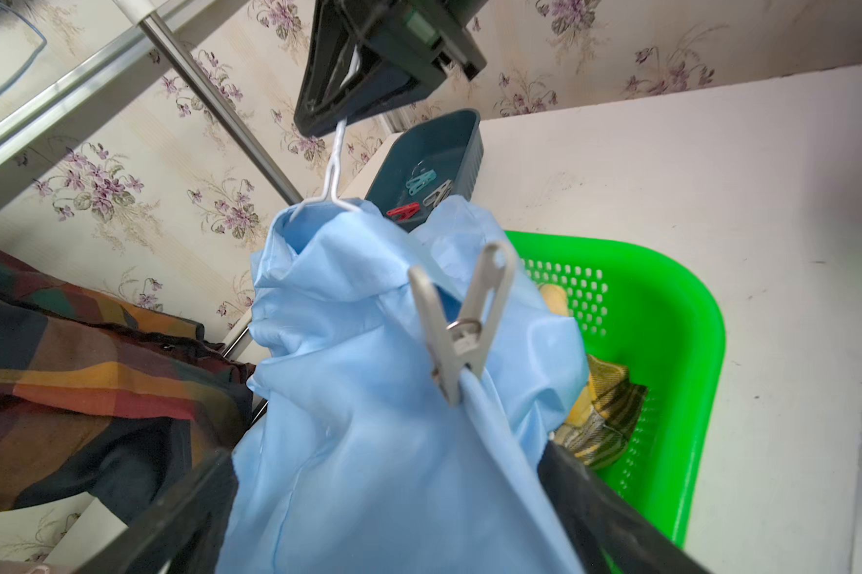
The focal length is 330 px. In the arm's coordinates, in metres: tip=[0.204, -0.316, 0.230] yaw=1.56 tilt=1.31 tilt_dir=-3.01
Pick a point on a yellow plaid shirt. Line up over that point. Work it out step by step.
Yellow plaid shirt: pixel (600, 409)
Where the gripper would land: (539, 565)
Offset right in the image: about 0.073 m
Offset up in the image: about 0.077 m
Image right, in the arm's axes = (cos(yaw), sin(yaw)) = (cos(1.56), sin(1.56)) = (0.011, 1.000)
Image up, in the arm's axes = (-sin(yaw), cos(yaw)) = (-1.000, 0.011)
Move = offset right * image right + offset up * image up = 0.073 * (0.011, 1.000) + 0.077 * (-1.000, 0.011) = (-0.076, 0.074) m
New position = tip + move = (0.204, -0.316) + (-0.076, 0.074) = (0.128, -0.242) m
Length of the move = sqrt((-0.076)^2 + 0.074^2) = 0.106 m
Lined up to begin with (within 0.02 m)? 0.106 >= 0.02, so no
